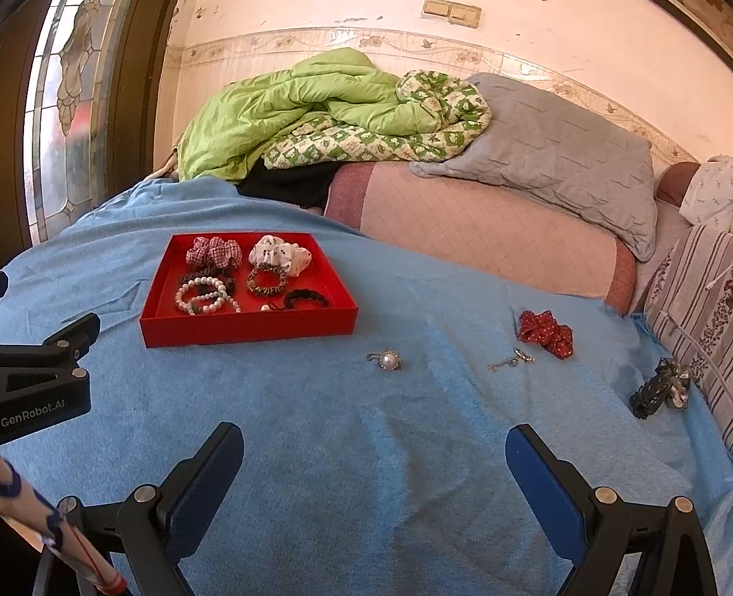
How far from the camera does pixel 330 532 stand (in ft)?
0.53

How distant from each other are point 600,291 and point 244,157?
37.92 inches

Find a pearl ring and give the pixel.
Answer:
(389, 360)

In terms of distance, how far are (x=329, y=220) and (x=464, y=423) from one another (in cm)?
54.1

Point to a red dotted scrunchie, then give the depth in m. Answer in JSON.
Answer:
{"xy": [547, 333], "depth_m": 0.398}

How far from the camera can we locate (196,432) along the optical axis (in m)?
0.21

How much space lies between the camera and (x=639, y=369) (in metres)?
0.41

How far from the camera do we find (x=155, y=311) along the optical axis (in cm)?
31.5

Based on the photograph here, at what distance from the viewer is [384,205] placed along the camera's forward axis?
70.0cm

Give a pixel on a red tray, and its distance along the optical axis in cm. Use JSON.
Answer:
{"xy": [247, 330], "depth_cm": 31.1}

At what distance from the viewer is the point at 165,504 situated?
0.05m

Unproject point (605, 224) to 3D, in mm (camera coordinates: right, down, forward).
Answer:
(587, -202, 624)

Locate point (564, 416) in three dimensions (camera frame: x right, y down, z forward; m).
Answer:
(0.224, 0.128, 0.294)

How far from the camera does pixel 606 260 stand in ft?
2.04

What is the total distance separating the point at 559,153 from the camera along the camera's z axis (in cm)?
61.4

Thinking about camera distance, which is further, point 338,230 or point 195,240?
point 338,230

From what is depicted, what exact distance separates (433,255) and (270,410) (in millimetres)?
549

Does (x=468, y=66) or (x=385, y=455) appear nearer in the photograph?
(x=385, y=455)

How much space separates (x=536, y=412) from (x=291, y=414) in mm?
255

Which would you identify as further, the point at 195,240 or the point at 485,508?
the point at 195,240

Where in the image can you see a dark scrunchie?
(661, 387)

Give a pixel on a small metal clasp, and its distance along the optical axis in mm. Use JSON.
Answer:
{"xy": [513, 360], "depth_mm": 377}
